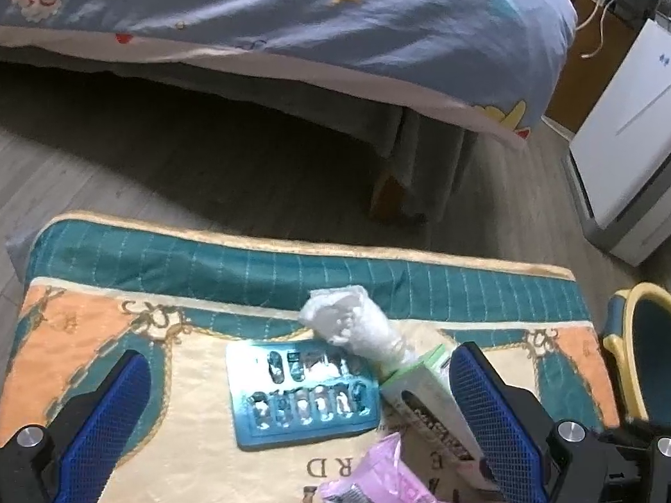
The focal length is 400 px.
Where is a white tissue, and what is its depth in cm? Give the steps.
Position in the image: (346, 317)
Edges: (347, 350), (377, 305)
Size in the image = √((377 − 347)² + (350 − 305)²) = 54 px
Real size ≈ 3.5 cm
Distance from the camera = focal length × real size / size in the image = 400 × 3.5 / 54 = 25.9 cm
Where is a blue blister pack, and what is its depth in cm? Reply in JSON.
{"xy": [292, 392], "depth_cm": 23.7}
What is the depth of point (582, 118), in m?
1.14
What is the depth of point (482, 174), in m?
0.86
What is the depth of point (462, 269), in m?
0.34
